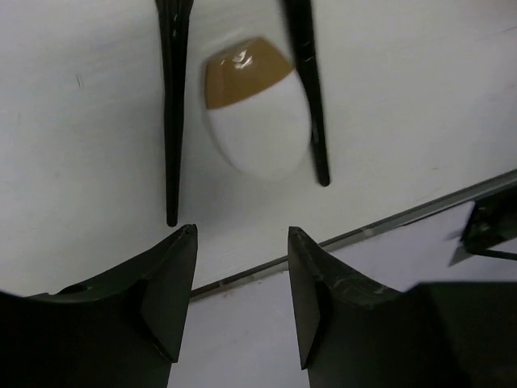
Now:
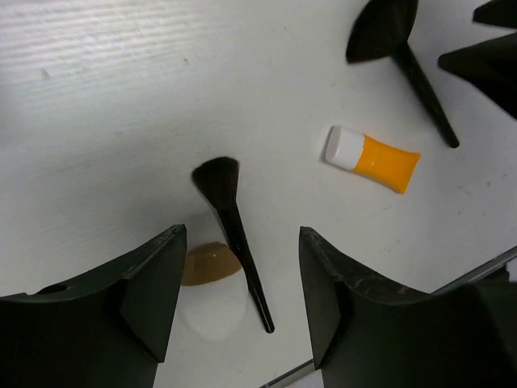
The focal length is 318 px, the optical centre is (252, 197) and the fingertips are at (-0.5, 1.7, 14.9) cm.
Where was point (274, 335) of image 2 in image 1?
[327, 191]
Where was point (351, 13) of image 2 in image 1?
out of view
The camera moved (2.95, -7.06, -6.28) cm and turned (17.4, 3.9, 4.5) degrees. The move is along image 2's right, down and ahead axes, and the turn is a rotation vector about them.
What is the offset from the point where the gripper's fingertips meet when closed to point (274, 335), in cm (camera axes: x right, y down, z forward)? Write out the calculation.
Match in image 1: (327, 191)
Lens distortion: small
Without the rotation = (327, 191) rotated by (-17.4, -3.9, -4.5) degrees = (310, 284)
Shift in y = 284 - 335 = -51 px
Pixels from centre = 284 - 197 = 87 px
Depth = (focal length * move down - pixels from centre * move ahead) / shift = (318 * (-7.06) - 87 * (-6.28)) / (-51) = (-2245.08 - (-546.36)) / (-51) = -1698.72 / (-51) = 33.3 cm
Right of the camera = (x - centre x) * depth / focal length = (274 - 252) * 33.3 / 318 = 2.3 cm
Down from the camera = (y - centre y) * depth / focal length = (335 - 197) * 33.3 / 318 = 14.5 cm
From the fingertips = (right, down, depth) - fingertips = (2.3, 14.5, 33.3) - (-0.5, 1.7, 14.9) = (2.8, 12.8, 18.4) cm
Between the fingers? no
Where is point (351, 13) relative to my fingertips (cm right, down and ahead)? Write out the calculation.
Match in image 1: out of view, so can't triangulate
Estimated depth: about 26.3 cm
Right of the camera: about 8.3 cm
Down from the camera: about -15.4 cm
From the fingertips = (right, down, depth) - fingertips = (8.3, -15.4, 26.3) - (-0.5, 1.7, 14.9) = (8.8, -17.1, 11.4) cm
Between the fingers? no
